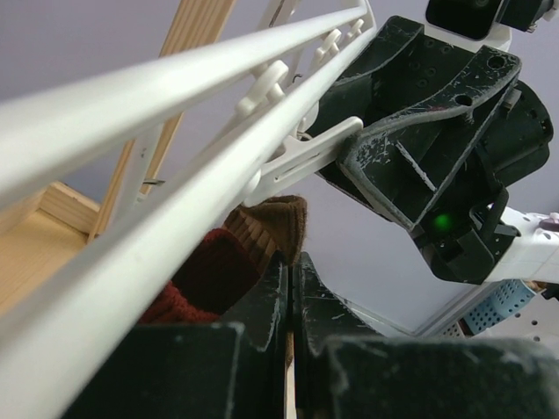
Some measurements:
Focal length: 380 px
Operator: Distance from camera to pixel <503, 21>: does it exceed 4 in?
Robot: Yes.
Operator: Distance from camera to pixel <351, 205>: does it exceed 21 in?
Robot: Yes.
Operator: Distance from camera to pixel <402, 198>: does it exceed 3.3 in?
Robot: Yes.
Operator: Distance from camera to pixel <81, 62>: does it exceed 12 in?
Robot: Yes.
Operator: Distance from camera to pixel <268, 292>: does it exceed 8.2 in?
Robot: No.
Operator: Distance from camera to pixel <413, 32>: does it exceed 19 in?
Robot: No.
Operator: Find the distance between pixel <81, 62> and pixel <258, 313>.
Robot: 24.7 in.
Operator: Estimate how far from the lens pixel <258, 313> is.
Robot: 3.4 in.
